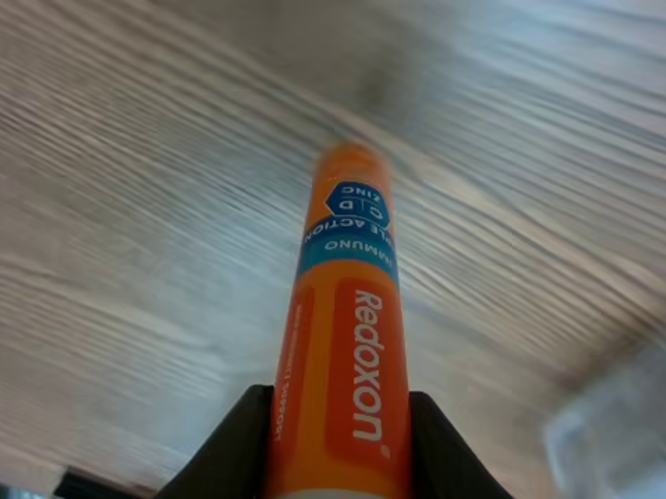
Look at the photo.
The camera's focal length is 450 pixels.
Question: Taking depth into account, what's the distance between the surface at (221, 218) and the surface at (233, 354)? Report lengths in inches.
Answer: 3.6

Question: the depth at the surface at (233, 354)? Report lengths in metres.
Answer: 0.274

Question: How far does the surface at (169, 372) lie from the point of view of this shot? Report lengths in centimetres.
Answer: 28.8

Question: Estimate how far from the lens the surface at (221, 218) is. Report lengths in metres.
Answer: 0.226

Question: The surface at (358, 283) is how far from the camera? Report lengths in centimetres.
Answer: 9.8

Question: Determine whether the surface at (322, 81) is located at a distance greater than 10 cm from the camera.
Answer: yes

